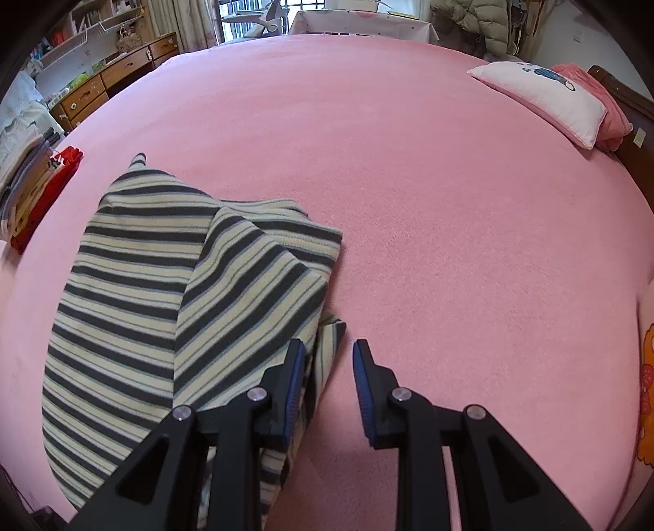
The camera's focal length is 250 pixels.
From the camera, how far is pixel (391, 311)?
15.7 centimetres.
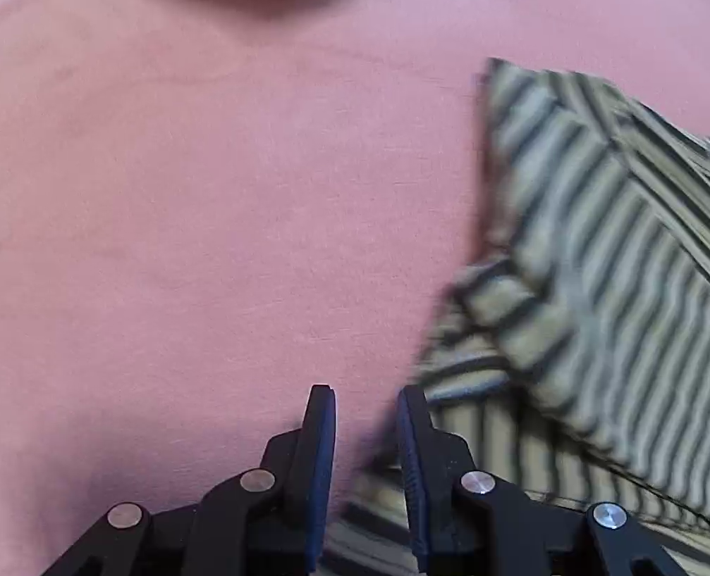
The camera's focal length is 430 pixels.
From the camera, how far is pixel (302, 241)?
17.4 centimetres.
